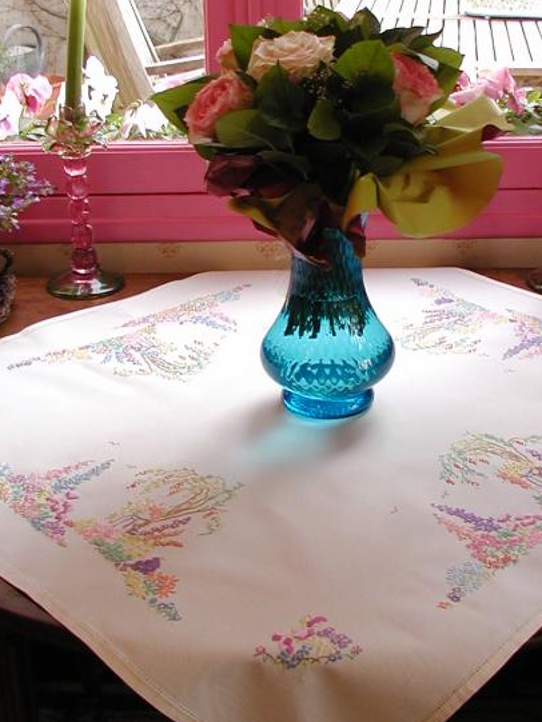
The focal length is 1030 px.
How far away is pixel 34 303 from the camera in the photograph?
4.99ft

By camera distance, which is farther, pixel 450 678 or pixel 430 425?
pixel 430 425

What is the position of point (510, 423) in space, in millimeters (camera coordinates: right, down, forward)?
(262, 69, 1122)

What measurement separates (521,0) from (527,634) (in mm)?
1129

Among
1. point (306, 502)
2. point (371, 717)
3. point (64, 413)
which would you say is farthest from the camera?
point (64, 413)

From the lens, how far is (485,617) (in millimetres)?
832

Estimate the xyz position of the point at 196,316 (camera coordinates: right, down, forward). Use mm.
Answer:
(-104, -62, 1449)

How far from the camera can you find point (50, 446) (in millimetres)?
1118

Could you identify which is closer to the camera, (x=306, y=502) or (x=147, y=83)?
(x=306, y=502)

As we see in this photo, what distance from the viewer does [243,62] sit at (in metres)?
1.06

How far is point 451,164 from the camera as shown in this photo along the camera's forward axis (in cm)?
101

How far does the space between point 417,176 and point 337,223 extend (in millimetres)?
93

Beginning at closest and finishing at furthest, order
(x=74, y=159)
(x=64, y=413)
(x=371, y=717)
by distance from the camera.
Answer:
(x=371, y=717) < (x=64, y=413) < (x=74, y=159)

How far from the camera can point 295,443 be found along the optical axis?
1.09 meters

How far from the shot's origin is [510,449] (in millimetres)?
1072

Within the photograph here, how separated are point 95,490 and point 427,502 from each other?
1.07 feet

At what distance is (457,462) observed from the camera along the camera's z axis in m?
1.05

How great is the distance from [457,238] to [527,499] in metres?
0.74

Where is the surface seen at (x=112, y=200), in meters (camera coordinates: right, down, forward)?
(-0.25, -0.26, 1.66)

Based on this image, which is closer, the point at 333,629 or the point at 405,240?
the point at 333,629

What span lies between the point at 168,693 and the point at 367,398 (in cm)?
46

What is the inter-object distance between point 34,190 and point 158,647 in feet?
3.28

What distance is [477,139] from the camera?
103cm
